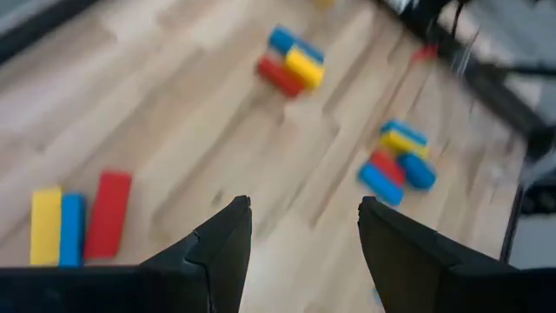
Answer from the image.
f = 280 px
Is the blue block at (72,237) within reach for the gripper fingertips if they can only go 0.1m in a straight line? Write 1 for yes and 0 for no. 0
Tell me: left or right, which way does the red block at (115,185) have to move in this photo to be in line with the gripper? right
Should the yellow block at (47,196) be slid right or left to be centred horizontally, assuming the camera doesn't move? right
Direction in the image for moving the blue block at (72,237) to the red block at (115,185)? Answer up or down. up
do the fingertips undershoot the red block at (115,185) when the gripper goes 0.1m forward? Write 1 for yes and 0 for no. 1
